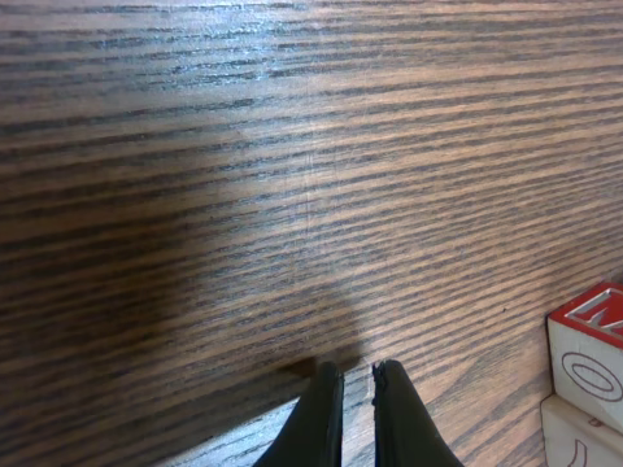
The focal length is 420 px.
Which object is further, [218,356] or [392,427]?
[218,356]

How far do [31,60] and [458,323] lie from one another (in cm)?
10.8

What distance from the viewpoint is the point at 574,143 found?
0.12 metres

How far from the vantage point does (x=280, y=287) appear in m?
0.09

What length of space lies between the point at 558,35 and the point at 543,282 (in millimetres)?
70

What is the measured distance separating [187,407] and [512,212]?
95mm

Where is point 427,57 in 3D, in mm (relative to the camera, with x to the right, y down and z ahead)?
(27, -41, 95)

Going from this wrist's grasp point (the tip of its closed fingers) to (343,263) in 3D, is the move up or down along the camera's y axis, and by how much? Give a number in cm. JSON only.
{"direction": "up", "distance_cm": 2.7}

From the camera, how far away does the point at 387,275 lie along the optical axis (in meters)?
0.10

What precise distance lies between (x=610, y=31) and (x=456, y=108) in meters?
0.06

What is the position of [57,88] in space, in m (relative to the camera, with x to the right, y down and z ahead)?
(-0.041, -0.024, 0.073)

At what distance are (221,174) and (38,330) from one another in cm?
4.2

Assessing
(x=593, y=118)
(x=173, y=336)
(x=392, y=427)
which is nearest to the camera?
(x=392, y=427)

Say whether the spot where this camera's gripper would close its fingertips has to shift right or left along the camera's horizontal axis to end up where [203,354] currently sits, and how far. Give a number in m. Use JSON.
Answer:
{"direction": "left", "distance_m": 0.031}

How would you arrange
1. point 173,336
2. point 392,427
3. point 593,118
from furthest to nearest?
point 593,118 → point 173,336 → point 392,427

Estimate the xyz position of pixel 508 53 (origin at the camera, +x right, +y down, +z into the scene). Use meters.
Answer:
(0.050, -0.046, 0.103)

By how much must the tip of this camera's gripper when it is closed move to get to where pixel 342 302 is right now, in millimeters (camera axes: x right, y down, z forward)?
(-1, -18, 4)

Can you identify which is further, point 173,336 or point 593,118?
point 593,118

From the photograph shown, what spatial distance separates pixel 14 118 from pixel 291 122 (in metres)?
0.05

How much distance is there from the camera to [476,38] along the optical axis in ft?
0.32

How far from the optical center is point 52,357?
3.15 inches

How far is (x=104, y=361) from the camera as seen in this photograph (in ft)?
0.27

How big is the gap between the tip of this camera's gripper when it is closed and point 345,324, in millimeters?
13

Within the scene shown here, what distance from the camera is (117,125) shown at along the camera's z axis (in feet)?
0.25

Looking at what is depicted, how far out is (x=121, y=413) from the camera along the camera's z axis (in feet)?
0.28

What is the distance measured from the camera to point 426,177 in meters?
0.10
